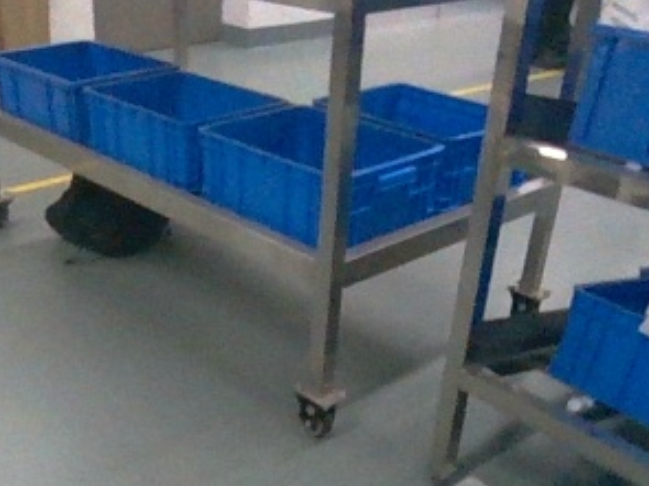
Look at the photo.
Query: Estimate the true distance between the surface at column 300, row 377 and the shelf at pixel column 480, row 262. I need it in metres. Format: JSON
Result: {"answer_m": 0.66}
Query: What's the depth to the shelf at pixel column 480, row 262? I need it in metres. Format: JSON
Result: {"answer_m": 1.51}
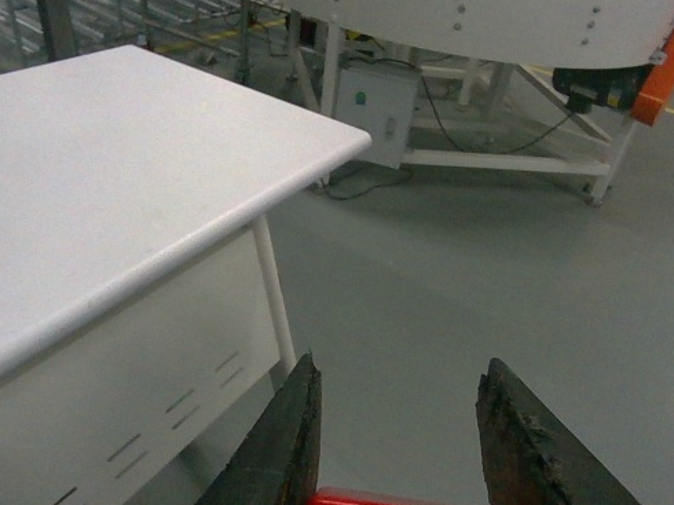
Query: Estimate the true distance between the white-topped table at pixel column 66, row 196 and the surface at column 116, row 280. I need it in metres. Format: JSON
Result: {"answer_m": 0.16}
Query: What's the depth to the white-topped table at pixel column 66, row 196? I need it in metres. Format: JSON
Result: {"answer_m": 0.57}
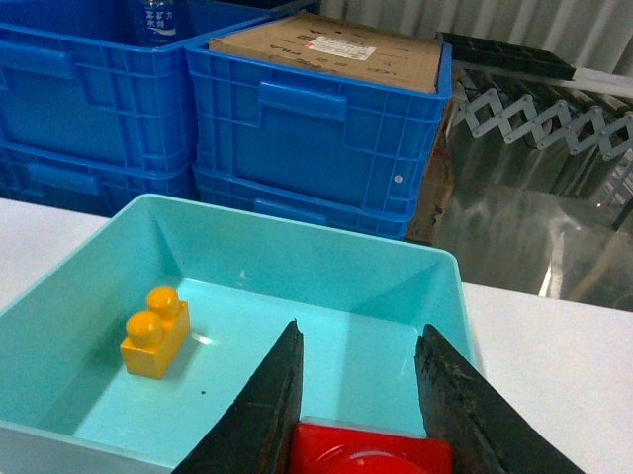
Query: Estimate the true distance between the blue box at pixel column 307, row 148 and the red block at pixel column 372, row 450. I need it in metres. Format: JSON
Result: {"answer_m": 0.45}
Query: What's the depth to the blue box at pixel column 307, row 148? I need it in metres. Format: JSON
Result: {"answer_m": 0.50}
